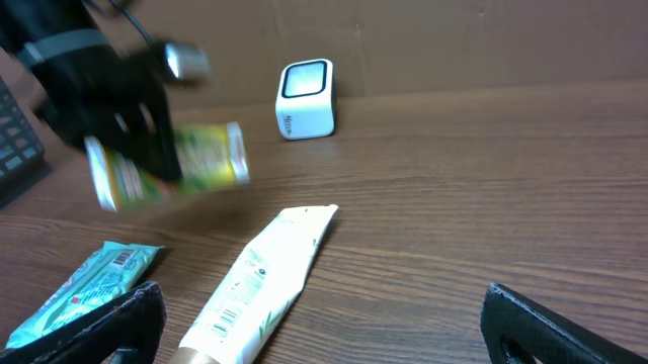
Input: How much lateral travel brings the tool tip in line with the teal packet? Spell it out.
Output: twenty-two centimetres left
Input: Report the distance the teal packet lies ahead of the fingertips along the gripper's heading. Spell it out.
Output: nineteen centimetres
